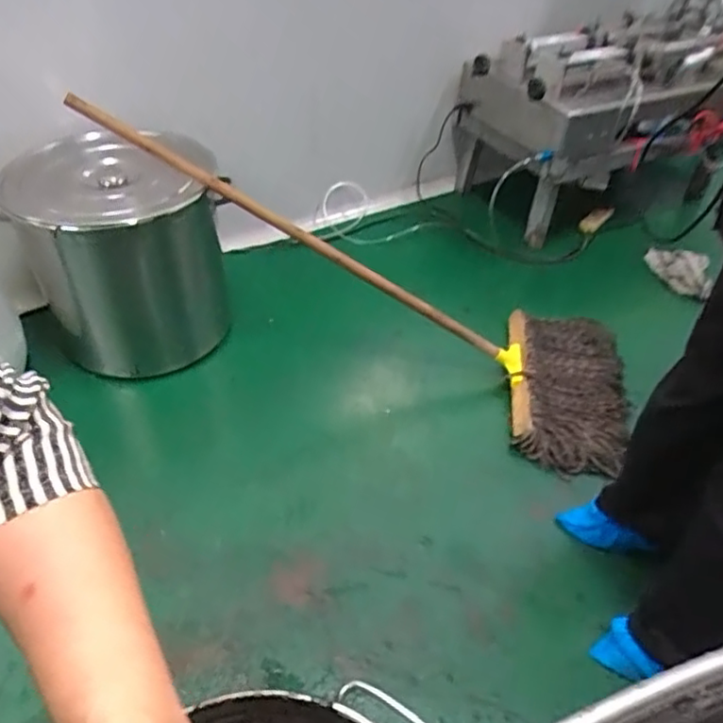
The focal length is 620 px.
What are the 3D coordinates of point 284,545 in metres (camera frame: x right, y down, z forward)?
(-0.156, 0.372, 1.264)

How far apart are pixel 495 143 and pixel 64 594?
192.4 centimetres

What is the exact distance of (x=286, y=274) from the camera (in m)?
1.783

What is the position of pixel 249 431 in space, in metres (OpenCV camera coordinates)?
(-0.268, 0.169, 1.496)

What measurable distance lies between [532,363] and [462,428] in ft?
0.860

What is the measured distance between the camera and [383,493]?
1386 mm

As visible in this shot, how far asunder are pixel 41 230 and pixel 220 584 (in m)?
0.817

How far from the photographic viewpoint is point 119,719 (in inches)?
10.12

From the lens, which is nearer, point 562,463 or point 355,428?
point 562,463

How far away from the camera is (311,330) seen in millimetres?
1770

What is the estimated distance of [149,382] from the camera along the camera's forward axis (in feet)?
5.011

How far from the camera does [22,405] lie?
1.130 feet

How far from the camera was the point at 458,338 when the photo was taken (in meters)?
1.555

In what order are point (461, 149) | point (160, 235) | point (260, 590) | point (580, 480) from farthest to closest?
point (461, 149) > point (160, 235) > point (580, 480) > point (260, 590)

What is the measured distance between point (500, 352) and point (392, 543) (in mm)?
561

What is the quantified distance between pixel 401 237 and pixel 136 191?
0.917 m

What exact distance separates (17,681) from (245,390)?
0.802 m

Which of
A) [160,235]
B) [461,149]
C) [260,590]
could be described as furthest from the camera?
[461,149]

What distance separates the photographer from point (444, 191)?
221.6cm

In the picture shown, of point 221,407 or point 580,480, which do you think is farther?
point 221,407

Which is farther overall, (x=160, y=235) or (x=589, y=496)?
(x=160, y=235)

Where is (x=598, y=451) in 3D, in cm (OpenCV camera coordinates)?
(51.5, 19.6, 135.3)

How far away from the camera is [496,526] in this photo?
1.268 metres
